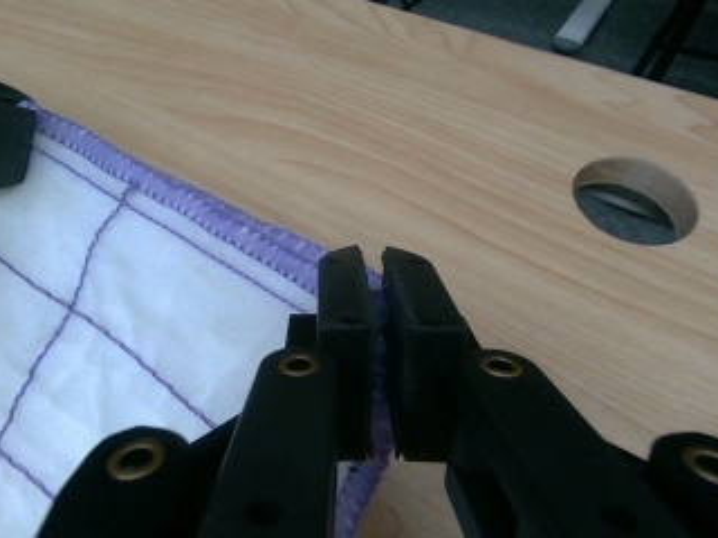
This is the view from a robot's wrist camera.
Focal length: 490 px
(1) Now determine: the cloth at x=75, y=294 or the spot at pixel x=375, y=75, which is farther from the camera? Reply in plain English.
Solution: The more distant is the spot at pixel x=375, y=75.
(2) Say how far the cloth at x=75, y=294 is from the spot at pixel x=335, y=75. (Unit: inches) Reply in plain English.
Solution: 7.7 inches or so.
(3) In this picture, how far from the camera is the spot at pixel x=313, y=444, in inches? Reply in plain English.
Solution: 2.2 inches or so.
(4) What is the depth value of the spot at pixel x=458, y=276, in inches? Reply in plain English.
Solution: 7.7 inches.
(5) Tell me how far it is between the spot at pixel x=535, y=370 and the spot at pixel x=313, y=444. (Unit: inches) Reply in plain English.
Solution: I get 1.4 inches.
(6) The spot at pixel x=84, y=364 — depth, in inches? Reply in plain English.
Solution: 4.5 inches or so.
